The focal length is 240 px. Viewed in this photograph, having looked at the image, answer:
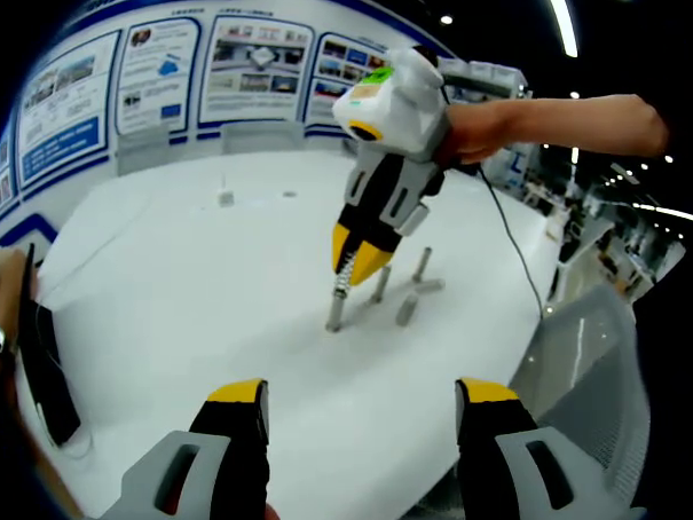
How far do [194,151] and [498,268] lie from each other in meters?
2.24

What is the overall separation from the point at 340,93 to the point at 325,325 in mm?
2586

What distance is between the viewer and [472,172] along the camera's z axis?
2.12 meters

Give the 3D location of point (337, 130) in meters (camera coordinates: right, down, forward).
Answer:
(-0.112, -1.413, 2.377)

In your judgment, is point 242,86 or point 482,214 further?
point 242,86

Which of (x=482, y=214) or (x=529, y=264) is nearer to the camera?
(x=529, y=264)

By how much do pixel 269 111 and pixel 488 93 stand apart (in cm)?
237.9

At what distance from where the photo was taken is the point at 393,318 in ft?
0.99

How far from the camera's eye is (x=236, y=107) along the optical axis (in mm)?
1638

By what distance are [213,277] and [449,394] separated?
13.13 inches

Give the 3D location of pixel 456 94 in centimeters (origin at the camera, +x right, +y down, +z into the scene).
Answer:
(158.4, -248.4, 272.4)

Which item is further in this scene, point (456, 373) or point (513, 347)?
point (513, 347)

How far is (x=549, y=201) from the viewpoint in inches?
150.71

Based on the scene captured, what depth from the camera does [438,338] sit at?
0.28 m

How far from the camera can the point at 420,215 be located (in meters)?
0.19

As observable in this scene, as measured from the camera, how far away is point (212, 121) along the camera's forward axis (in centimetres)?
158.7

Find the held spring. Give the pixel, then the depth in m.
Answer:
(348, 270), 0.231 m

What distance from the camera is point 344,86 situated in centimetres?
207.5
